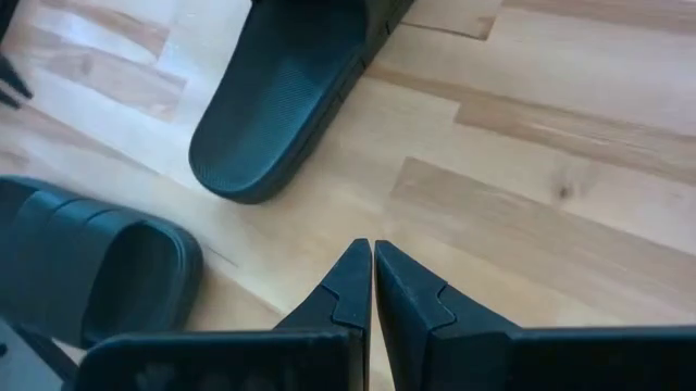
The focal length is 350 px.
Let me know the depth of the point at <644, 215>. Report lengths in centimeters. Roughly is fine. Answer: Estimated at 18 cm.
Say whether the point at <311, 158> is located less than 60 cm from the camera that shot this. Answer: yes
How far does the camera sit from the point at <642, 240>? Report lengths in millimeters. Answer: 183 mm, roughly.
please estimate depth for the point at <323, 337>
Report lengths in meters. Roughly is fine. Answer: Roughly 0.03 m.
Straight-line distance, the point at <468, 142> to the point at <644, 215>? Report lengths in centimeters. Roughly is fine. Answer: Just about 10 cm.
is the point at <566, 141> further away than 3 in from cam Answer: yes
